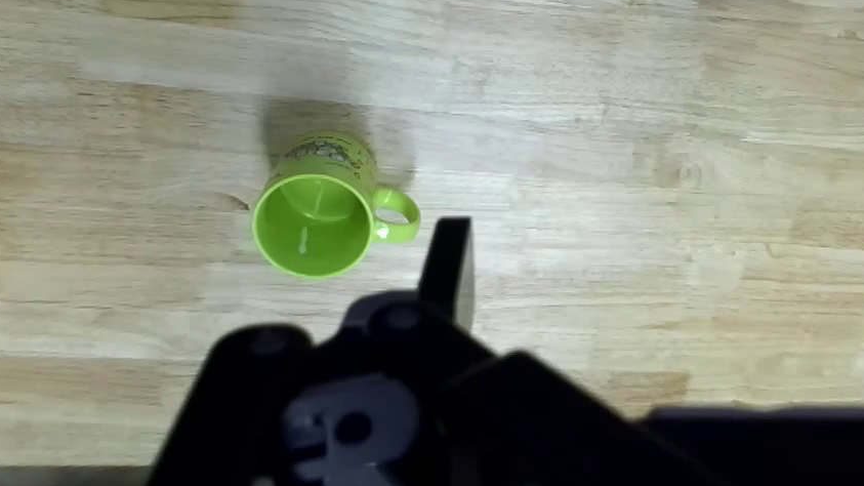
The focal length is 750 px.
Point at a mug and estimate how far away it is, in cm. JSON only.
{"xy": [314, 219], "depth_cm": 62.6}
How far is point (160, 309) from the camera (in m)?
0.654
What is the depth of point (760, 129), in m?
0.680
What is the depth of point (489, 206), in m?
0.667
